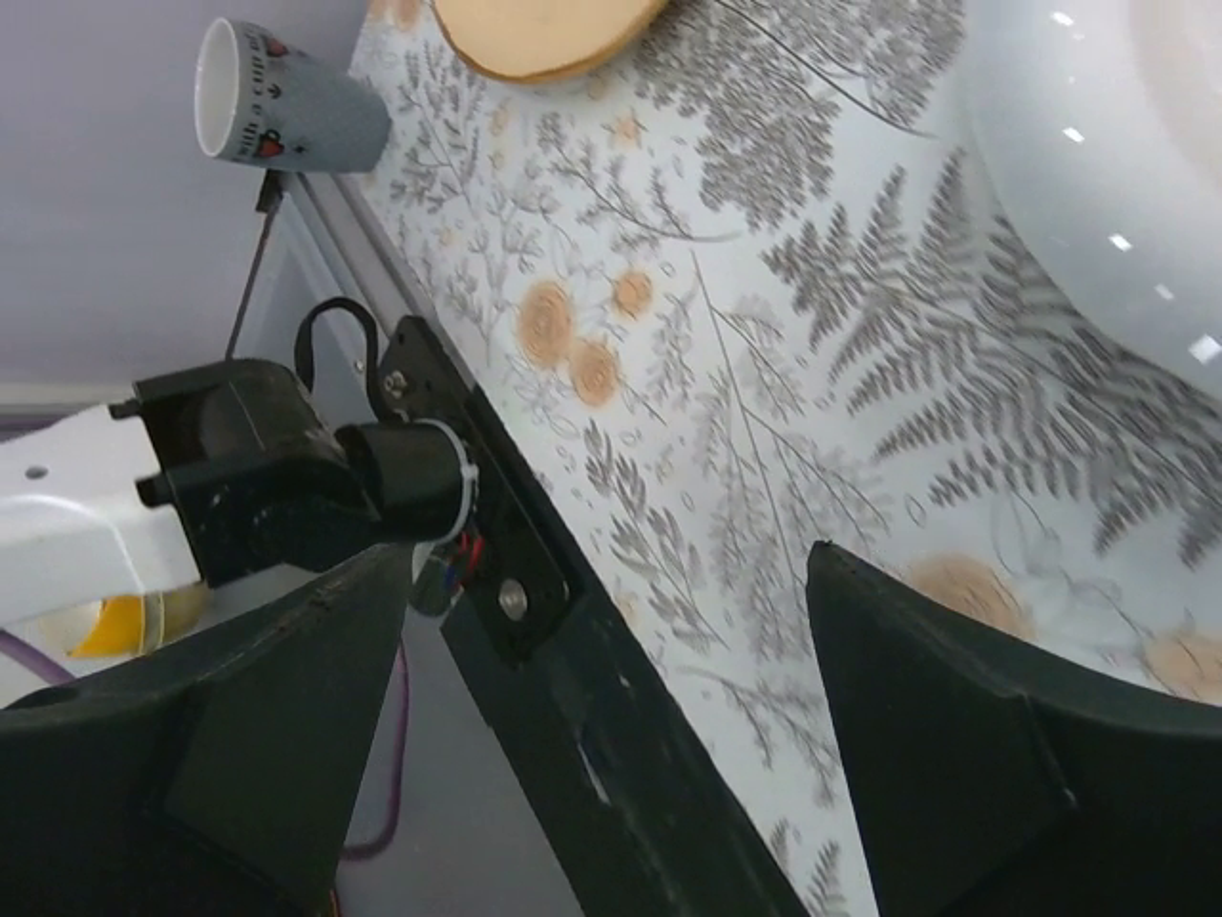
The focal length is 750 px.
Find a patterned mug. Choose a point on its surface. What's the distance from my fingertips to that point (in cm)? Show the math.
Where the fingertips would meet: pixel (604, 563), depth ≈ 14.9 cm
Patterned mug: pixel (273, 109), depth ≈ 38.4 cm
Forward = object depth − fingertip depth = 38.4 − 14.9 = 23.5 cm
Right of the fingertips ≈ -17.3 cm
Down from the fingertips ≈ -20.3 cm
Distance = √(forward² + right² + down²) = √(23.5² + (-17.3)² + (-20.3)²) = 35.5 cm
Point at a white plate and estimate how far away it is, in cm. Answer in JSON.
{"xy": [1096, 94], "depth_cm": 16.3}
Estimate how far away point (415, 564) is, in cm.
43.6
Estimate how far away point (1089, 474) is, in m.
0.20
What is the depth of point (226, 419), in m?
0.30
